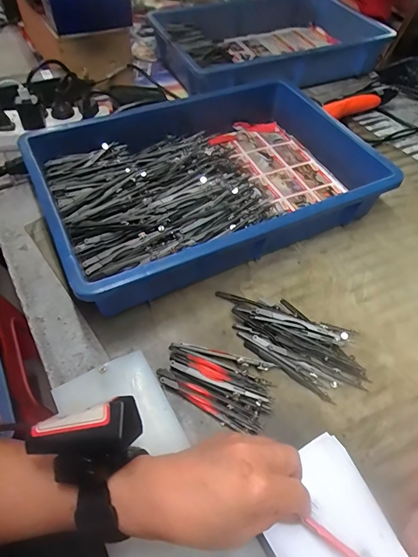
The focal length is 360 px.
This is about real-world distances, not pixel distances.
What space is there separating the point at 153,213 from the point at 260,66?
39.3 cm

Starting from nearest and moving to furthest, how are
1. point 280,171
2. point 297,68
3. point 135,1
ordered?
1. point 280,171
2. point 297,68
3. point 135,1

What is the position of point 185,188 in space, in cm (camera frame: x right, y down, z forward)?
(-3.0, -11.7, 46.4)

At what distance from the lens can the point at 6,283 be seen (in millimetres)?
1265

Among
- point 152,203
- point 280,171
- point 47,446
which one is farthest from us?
point 280,171

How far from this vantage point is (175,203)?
0.45 meters

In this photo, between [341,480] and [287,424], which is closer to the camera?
[341,480]

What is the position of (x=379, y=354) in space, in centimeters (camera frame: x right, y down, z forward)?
(18.9, 8.5, 39.9)

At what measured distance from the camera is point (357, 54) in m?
0.70

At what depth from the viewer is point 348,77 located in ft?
2.44

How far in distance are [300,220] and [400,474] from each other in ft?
0.89

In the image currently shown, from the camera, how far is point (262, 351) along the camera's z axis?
387 mm

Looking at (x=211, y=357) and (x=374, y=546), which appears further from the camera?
(x=211, y=357)

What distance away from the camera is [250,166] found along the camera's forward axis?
569 mm

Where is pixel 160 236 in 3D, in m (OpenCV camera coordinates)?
(-0.054, -0.047, 0.404)

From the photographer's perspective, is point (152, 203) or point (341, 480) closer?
point (341, 480)

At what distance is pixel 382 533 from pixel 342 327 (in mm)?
200

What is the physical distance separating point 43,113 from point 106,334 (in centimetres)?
38.1

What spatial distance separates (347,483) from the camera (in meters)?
0.29

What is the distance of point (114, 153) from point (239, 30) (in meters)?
0.58

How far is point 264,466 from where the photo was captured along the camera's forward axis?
23.5 cm

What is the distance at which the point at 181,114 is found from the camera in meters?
0.57

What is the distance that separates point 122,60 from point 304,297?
0.55m
